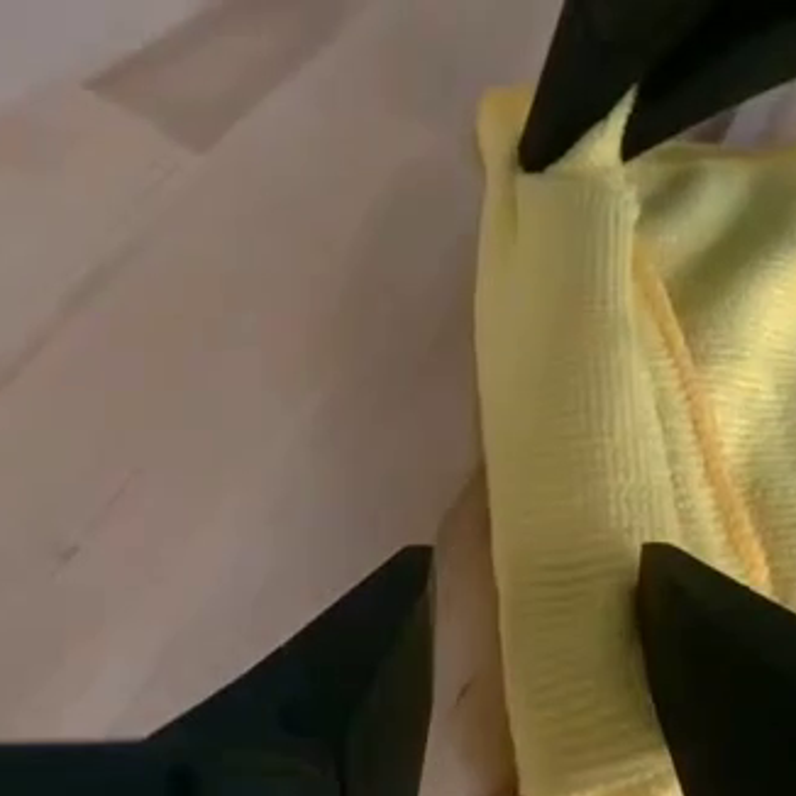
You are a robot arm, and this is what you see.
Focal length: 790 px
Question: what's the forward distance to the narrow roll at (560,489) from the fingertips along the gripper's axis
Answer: About 0.9 in, forward only.

